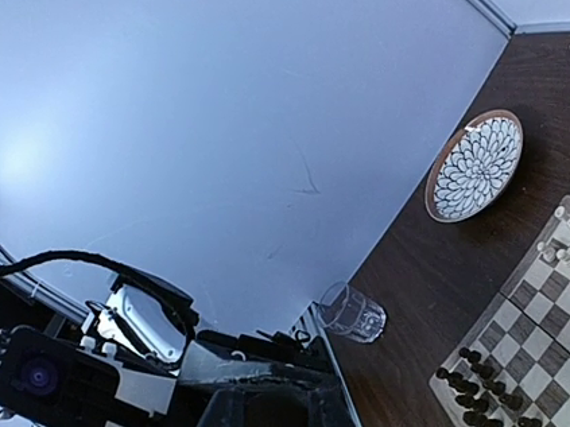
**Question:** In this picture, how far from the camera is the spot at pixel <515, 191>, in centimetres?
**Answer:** About 60.5 centimetres.

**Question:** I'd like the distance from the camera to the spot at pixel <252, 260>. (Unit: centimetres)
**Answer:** About 93.1 centimetres.

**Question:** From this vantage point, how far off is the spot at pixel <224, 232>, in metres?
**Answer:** About 0.903 metres.

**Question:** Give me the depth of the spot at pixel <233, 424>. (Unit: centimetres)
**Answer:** About 8.1 centimetres.

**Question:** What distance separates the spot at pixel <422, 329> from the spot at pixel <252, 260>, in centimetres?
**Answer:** About 40.4 centimetres.

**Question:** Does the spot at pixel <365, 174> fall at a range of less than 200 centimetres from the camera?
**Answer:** Yes.

